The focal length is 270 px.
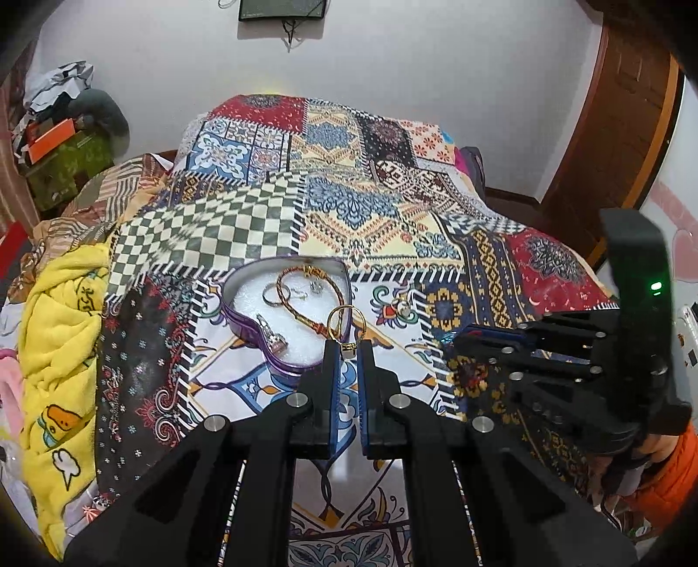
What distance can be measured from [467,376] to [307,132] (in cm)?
61.3

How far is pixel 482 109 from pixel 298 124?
4.413 feet

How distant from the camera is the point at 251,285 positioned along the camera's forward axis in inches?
7.87

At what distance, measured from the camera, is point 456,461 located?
6.2 centimetres

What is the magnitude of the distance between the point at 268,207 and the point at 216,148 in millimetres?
316

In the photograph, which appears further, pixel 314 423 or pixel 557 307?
pixel 557 307

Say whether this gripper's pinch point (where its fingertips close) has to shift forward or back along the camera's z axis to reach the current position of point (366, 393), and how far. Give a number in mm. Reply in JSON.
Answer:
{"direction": "back", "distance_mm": 45}

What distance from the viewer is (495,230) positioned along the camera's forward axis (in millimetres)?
418

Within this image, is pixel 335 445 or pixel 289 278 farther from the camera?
pixel 289 278

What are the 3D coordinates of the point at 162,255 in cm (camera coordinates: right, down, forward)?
(-17.8, -2.4, 20.9)

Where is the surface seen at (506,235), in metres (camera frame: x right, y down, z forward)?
(0.222, -0.064, 0.330)

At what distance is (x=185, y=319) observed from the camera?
19.4 centimetres

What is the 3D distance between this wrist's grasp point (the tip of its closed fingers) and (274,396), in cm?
7.6

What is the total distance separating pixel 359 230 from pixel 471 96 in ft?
5.15

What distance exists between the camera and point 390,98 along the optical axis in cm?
120.1

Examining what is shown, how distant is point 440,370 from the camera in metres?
0.20

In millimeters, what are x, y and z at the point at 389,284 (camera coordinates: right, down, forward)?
(37, 3, 251)

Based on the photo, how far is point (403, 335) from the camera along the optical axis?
22.0 centimetres

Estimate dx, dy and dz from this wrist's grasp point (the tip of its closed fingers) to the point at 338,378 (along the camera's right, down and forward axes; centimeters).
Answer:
(-0.4, 0.1, -3.6)

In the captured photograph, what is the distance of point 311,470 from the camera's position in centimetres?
13.0

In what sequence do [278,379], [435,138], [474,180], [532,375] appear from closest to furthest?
[532,375] → [278,379] → [435,138] → [474,180]

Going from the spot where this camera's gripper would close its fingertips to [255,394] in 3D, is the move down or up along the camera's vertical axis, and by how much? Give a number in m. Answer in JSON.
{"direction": "down", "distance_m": 0.042}

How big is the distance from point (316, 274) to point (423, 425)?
164 millimetres

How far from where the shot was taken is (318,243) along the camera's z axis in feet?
0.85

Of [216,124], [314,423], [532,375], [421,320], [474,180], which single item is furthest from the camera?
[474,180]

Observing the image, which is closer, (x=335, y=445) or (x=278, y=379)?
(x=335, y=445)

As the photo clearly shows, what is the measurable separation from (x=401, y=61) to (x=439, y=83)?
25.6 cm
